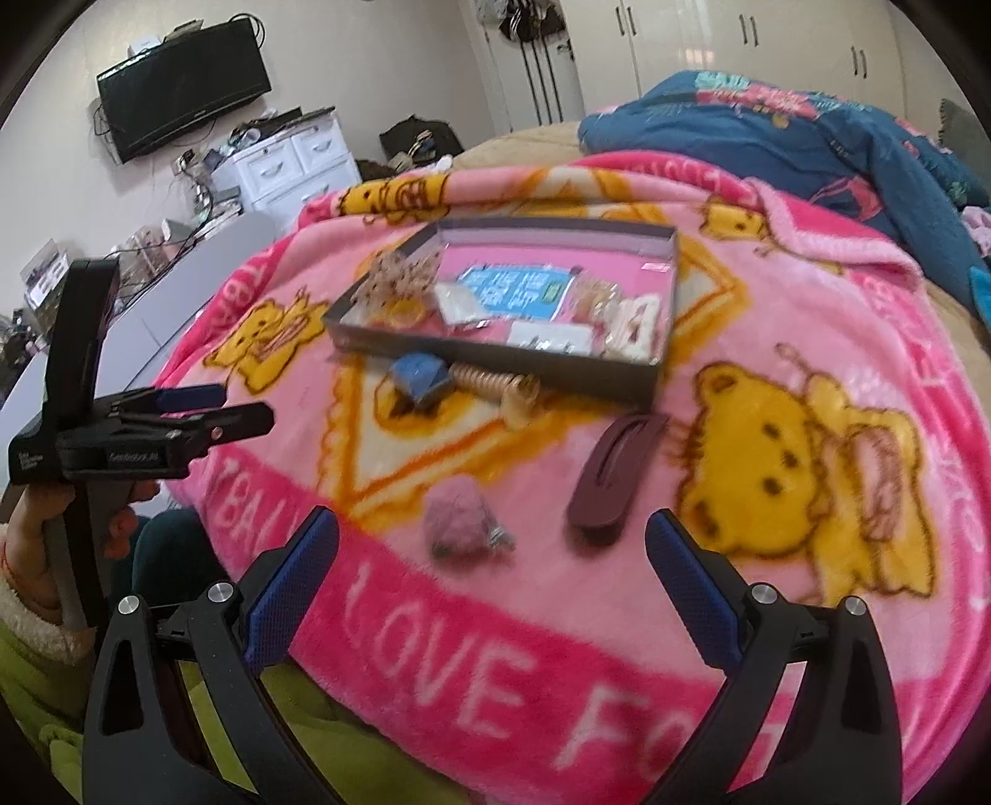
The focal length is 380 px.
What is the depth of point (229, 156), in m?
1.012
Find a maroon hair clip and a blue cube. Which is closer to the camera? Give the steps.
Maroon hair clip: pixel (617, 477), depth ≈ 18.7 cm
Blue cube: pixel (420, 375), depth ≈ 26.1 cm
Comparison: 18.7 < 26.1
Answer: maroon hair clip
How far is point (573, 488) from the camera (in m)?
0.207
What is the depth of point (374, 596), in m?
0.187
